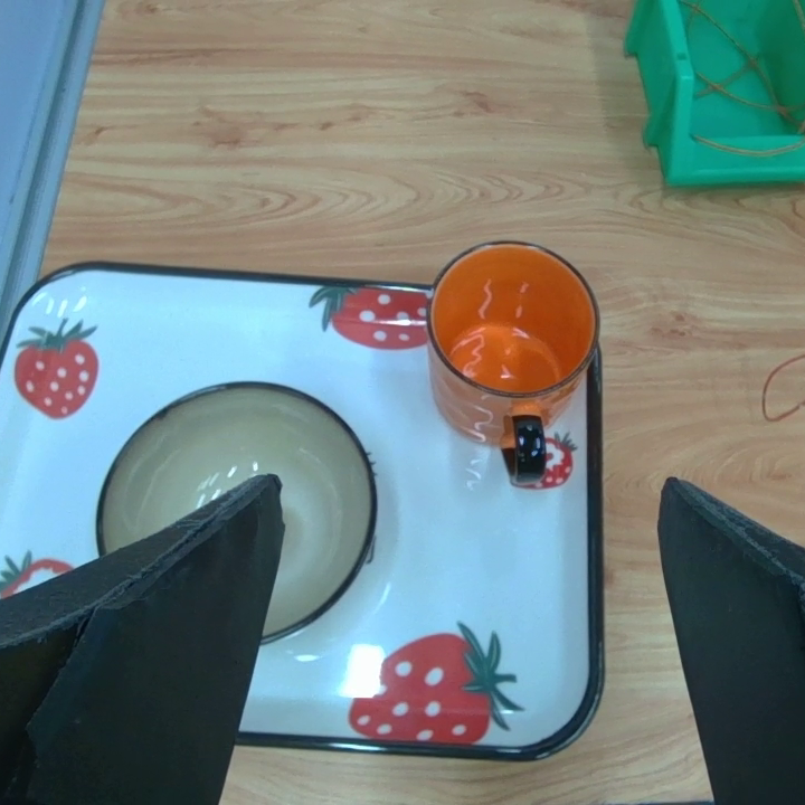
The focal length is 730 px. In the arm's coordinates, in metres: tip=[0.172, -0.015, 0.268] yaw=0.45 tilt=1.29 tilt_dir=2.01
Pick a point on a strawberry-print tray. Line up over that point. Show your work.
Strawberry-print tray: pixel (446, 663)
Going straight down, the gripper lands at: (453, 643)
Gap right in the picture ~ -0.003 m
Gap up in the picture ~ -0.011 m
Picture right, in the arm's axes = (cos(yaw), sin(yaw)) = (cos(0.45), sin(0.45)) = (0.900, 0.435)
Picture up, in the arm's axes = (-sin(yaw), cos(yaw)) = (-0.435, 0.900)
Move = gap right * picture right + gap up * picture up = -0.003 * (0.900, 0.435) + (-0.011) * (-0.435, 0.900) = (0.002, -0.011) m
New position = tip + move = (0.172, -0.015) + (0.002, -0.011) = (0.174, -0.026) m
Distance to move = sqrt(0.002**2 + (-0.011)**2) = 0.011 m
Lined up to begin with (within 0.02 m)? 0.011 < 0.02, so yes
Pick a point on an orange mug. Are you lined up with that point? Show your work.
Orange mug: pixel (511, 316)
Going straight down, the gripper lands at: (453, 643)
Gap right in the picture ~ 0.030 m
Gap up in the picture ~ 0.186 m
Picture right, in the arm's axes = (cos(yaw), sin(yaw)) = (cos(0.45), sin(0.45)) = (0.900, 0.435)
Picture up, in the arm's axes = (-sin(yaw), cos(yaw)) = (-0.435, 0.900)
Move = gap right * picture right + gap up * picture up = 0.030 * (0.900, 0.435) + 0.186 * (-0.435, 0.900) = (-0.054, 0.180) m
New position = tip + move = (0.172, -0.015) + (-0.054, 0.180) = (0.118, 0.165) m
Distance to move = sqrt((-0.054)**2 + 0.180**2) = 0.188 m
Lined up (within 0.02 m)? 0.188 >= 0.02, so no
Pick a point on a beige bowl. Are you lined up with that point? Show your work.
Beige bowl: pixel (237, 432)
Going straight down, the gripper lands at: (453, 643)
Gap right in the picture ~ -0.113 m
Gap up in the picture ~ 0.095 m
Picture right, in the arm's axes = (cos(yaw), sin(yaw)) = (cos(0.45), sin(0.45)) = (0.900, 0.435)
Picture up, in the arm's axes = (-sin(yaw), cos(yaw)) = (-0.435, 0.900)
Move = gap right * picture right + gap up * picture up = -0.113 * (0.900, 0.435) + 0.095 * (-0.435, 0.900) = (-0.143, 0.036) m
New position = tip + move = (0.172, -0.015) + (-0.143, 0.036) = (0.029, 0.021) m
Distance to move = sqrt((-0.143)**2 + 0.036**2) = 0.147 m
Lined up (within 0.02 m)? 0.147 >= 0.02, so no
